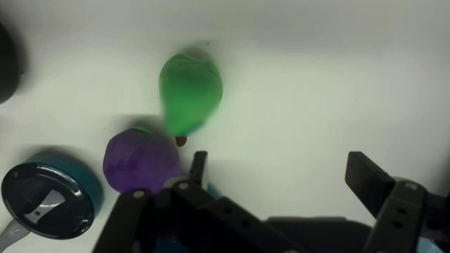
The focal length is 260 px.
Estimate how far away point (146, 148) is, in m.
0.272
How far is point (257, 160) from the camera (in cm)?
31.8
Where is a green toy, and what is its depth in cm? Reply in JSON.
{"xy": [191, 88], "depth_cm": 22.2}
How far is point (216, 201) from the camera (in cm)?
9.8
